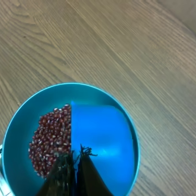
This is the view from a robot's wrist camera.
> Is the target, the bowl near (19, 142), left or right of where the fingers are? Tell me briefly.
Left, judging by the image.
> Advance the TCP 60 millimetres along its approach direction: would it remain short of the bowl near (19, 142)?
Yes.
